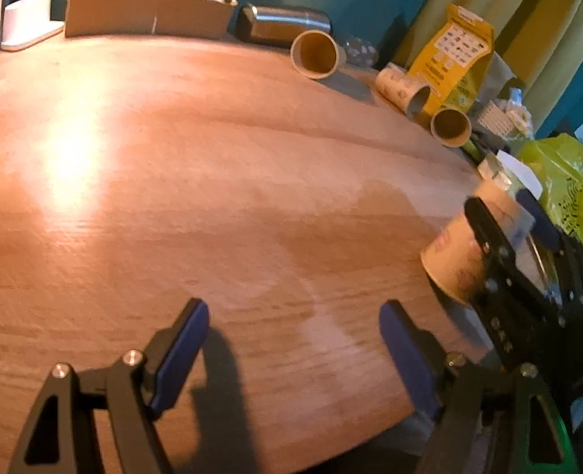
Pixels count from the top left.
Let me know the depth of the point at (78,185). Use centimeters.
12.6 centimeters.
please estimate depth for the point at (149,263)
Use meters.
0.125 meters.
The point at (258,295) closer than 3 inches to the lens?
No.
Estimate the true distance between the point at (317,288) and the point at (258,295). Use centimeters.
3.7 centimeters.
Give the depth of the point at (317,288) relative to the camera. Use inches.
6.2 inches.
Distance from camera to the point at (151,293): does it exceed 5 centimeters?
Yes.
